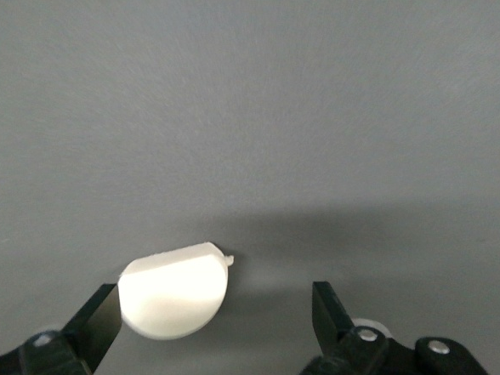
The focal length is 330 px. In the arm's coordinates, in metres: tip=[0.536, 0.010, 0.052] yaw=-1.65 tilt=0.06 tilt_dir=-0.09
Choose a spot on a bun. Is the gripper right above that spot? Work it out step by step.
Bun: at (174, 291)
Spot straight below the gripper: (220, 284)
Offset right in the image ≈ -0.025 m
Offset up in the image ≈ -0.001 m
Image right, in the arm's axes = (cos(yaw), sin(yaw)) = (cos(-1.65), sin(-1.65)) = (-0.079, -0.997)
Image up, in the arm's axes = (-sin(yaw), cos(yaw)) = (0.997, -0.079)
Move = offset right × image right + offset up × image up = -0.025 × (-0.079, -0.997) + (-0.001) × (0.997, -0.079) = (0.001, 0.025) m
Target = tip + move = (0.536, 0.010) + (0.001, 0.025) = (0.537, 0.035) m
Length of the move = √(0.001² + 0.025²) = 0.025 m
Lined up (within 0.02 m)? 0.025 ≥ 0.02, so no
